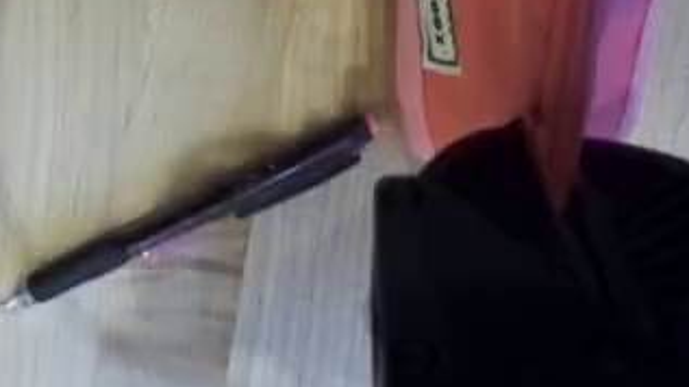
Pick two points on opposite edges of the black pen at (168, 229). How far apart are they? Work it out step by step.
Physical size ≈ 14.6 cm
Edge pixels: (0, 311), (373, 130)
Size in the image = √((373 − 0)² + (311 − 130)²) = 415 px
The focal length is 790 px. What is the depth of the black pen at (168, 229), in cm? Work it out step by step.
Distance = focal length × physical size ÷ size in the image = 790 × 14.6 ÷ 415 = 27.8 cm
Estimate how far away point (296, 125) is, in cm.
27.2
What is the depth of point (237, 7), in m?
0.27
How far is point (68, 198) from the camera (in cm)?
27.3
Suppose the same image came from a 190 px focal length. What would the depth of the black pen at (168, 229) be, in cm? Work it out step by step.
Distance = focal length × physical size ÷ size in the image = 190 × 14.6 ÷ 415 = 6.7 cm
